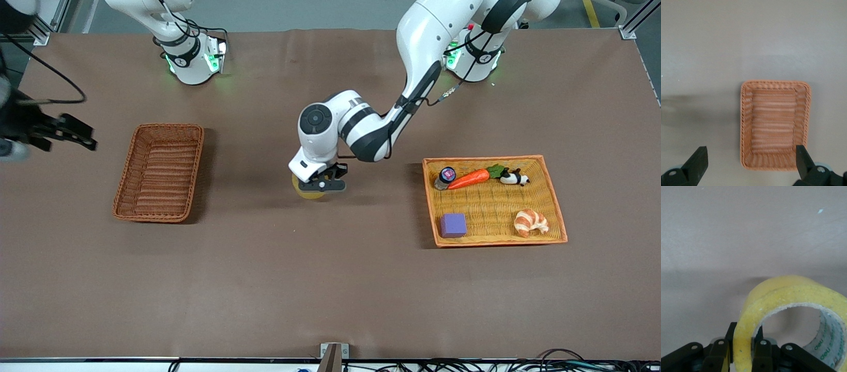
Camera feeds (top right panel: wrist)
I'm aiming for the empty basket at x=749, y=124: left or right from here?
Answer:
left
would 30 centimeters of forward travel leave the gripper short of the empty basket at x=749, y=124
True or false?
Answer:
true
